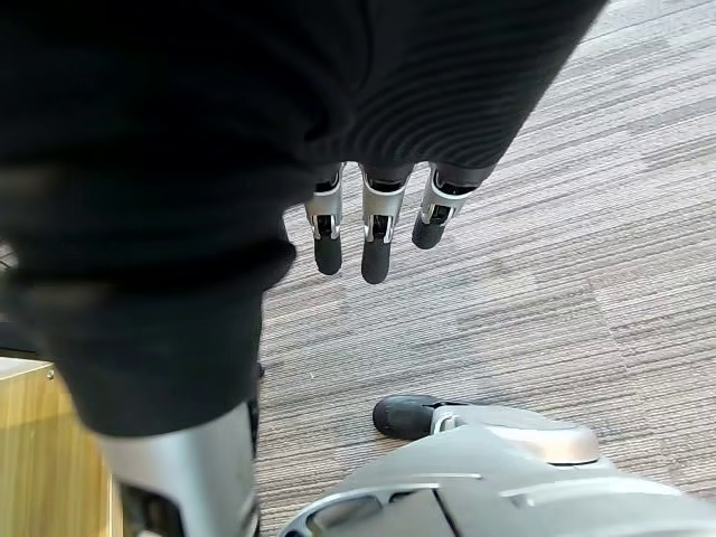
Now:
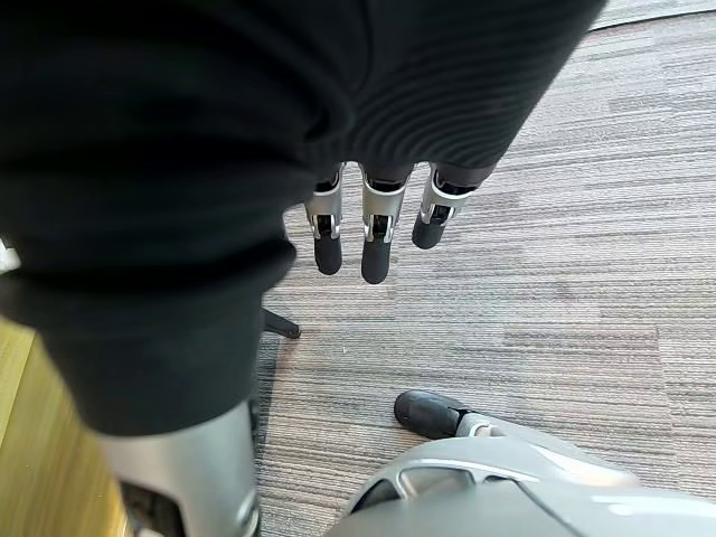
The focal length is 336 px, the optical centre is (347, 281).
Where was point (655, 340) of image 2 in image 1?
[590, 292]
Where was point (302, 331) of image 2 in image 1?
[266, 368]
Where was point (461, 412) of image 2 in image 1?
[435, 406]
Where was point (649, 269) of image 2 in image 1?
[568, 229]
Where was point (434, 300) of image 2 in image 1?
[386, 304]
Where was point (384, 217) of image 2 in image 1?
on the gripper
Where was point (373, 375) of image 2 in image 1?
[345, 393]
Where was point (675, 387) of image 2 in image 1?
[619, 331]
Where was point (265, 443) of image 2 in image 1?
hidden
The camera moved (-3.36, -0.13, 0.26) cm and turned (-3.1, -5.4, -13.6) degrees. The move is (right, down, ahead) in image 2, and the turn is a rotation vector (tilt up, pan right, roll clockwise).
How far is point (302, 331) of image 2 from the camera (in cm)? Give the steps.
In image 1: (266, 368)
Lens distortion: small
Without the rotation = (266, 368) rotated by (3.1, 5.4, 13.6) degrees = (284, 330)
Disparity in x = 284 − 302 = -18 px
Pixels from centre = 284 − 347 = -63 px
Depth = (focal length × move right − pixels from centre × move ahead) ÷ disparity = (336 × (-3.36) − (-63) × 0.26) ÷ (-18) = (-1128.96 − (-16.38)) ÷ (-18) = -1112.58 ÷ (-18) = 61.8 cm
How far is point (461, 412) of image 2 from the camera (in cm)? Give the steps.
In image 1: (435, 406)
Lens distortion: small
Without the rotation = (435, 406) rotated by (3.1, 5.4, 13.6) degrees = (437, 410)
Disparity in x = 437 − 461 = -24 px
Pixels from centre = 437 − 347 = 90 px
Depth = (focal length × move right − pixels from centre × move ahead) ÷ disparity = (336 × (-3.36) − 90 × 0.26) ÷ (-24) = (-1128.96 − 23.4) ÷ (-24) = -1152.36 ÷ (-24) = 48.0 cm
